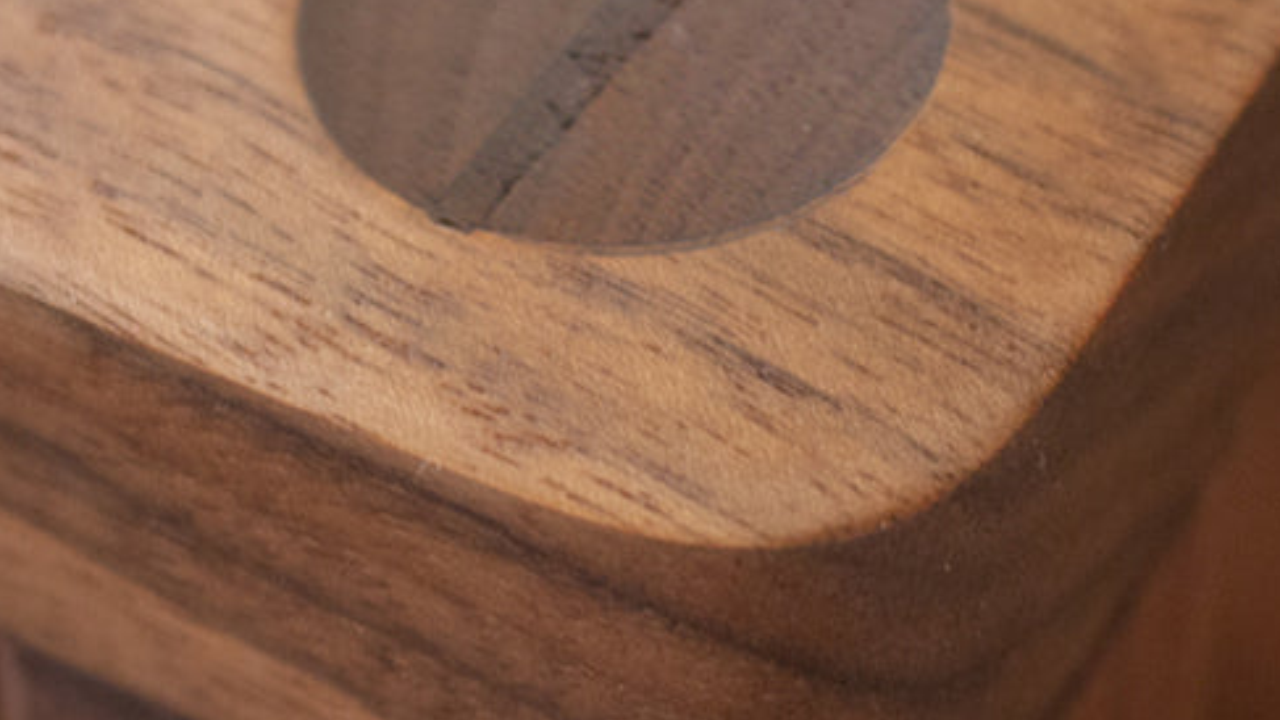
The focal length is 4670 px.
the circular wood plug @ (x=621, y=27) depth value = 18 cm
